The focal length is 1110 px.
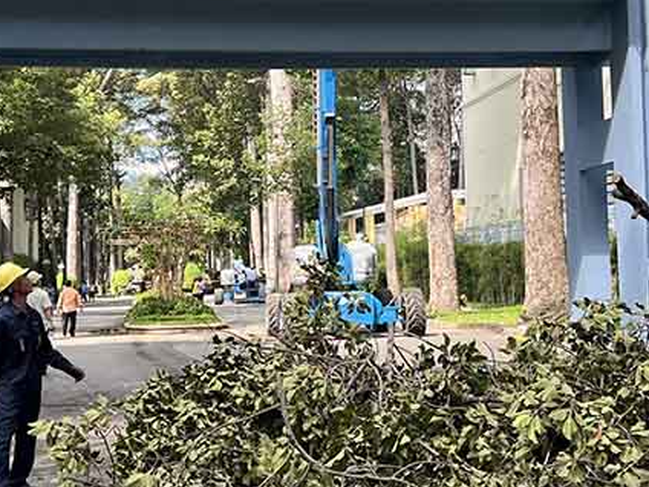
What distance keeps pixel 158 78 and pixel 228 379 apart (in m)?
41.3

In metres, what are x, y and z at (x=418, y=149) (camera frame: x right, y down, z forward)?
(5.87, -5.90, 69.38)

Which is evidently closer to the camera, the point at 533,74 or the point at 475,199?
the point at 533,74

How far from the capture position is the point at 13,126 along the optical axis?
29.4 m

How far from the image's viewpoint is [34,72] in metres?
31.0

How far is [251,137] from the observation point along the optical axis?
39928mm

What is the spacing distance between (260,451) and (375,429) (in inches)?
32.7

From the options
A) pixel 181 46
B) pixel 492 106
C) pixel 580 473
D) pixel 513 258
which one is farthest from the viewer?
pixel 492 106

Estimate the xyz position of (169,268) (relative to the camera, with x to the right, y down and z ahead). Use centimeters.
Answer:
(-462, 75, 3285)

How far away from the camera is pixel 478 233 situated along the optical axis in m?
35.6

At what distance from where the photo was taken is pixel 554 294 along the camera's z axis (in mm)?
20040

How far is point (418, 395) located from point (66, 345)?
18.2 meters

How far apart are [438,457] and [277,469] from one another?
99 centimetres

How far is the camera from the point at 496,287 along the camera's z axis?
32.0 metres

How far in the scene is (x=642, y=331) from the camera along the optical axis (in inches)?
304

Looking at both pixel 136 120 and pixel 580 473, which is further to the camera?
pixel 136 120

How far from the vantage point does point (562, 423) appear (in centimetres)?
609

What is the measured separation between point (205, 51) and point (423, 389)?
523 cm

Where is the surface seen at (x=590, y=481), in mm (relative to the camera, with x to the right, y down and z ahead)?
(1400, 1255, 5946)

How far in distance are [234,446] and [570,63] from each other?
21.3ft

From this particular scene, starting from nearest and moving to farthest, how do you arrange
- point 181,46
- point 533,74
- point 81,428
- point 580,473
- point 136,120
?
point 580,473 → point 81,428 → point 181,46 → point 533,74 → point 136,120

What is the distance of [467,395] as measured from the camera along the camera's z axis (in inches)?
276

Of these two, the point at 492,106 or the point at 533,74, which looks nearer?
the point at 533,74
